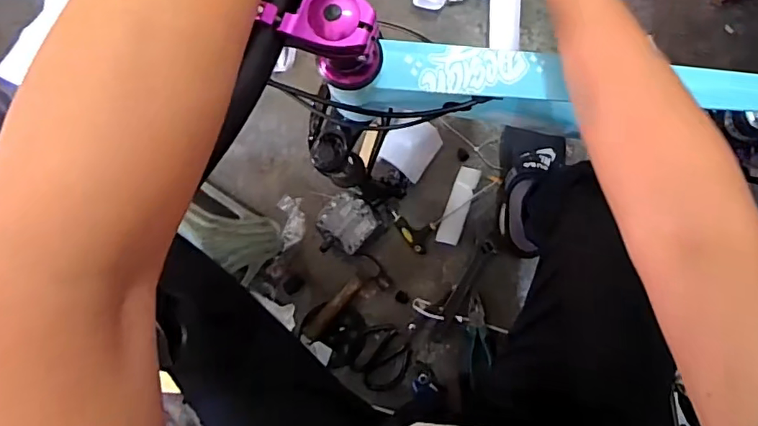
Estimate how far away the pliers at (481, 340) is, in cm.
95.5
